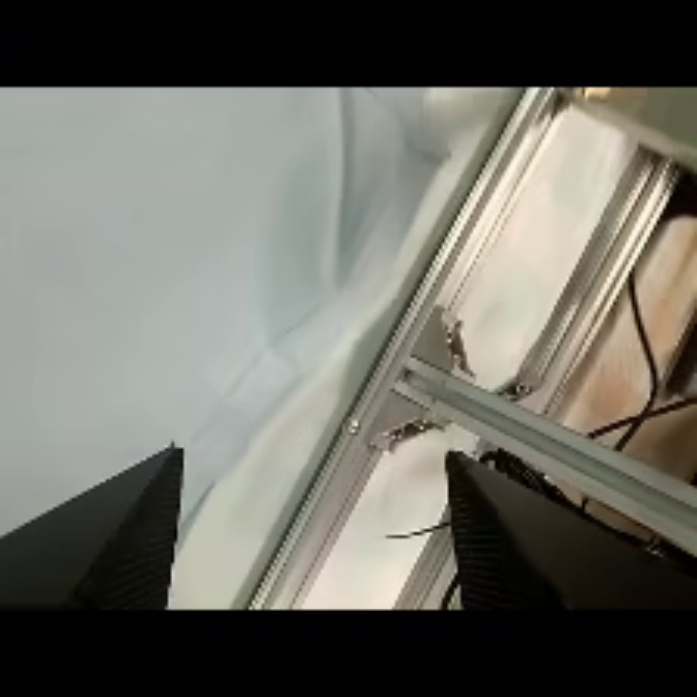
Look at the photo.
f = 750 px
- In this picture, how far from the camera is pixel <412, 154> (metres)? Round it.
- It's about 0.36 m away.
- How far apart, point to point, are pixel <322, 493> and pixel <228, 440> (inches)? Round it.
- Around 3 in, point to point.
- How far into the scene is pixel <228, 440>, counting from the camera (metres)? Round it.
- Maybe 0.34 m.
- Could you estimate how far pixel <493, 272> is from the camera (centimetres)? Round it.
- The camera is 41 cm from pixel <493, 272>.
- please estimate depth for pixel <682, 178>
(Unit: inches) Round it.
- About 20 in from the camera.
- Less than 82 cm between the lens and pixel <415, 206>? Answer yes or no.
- yes
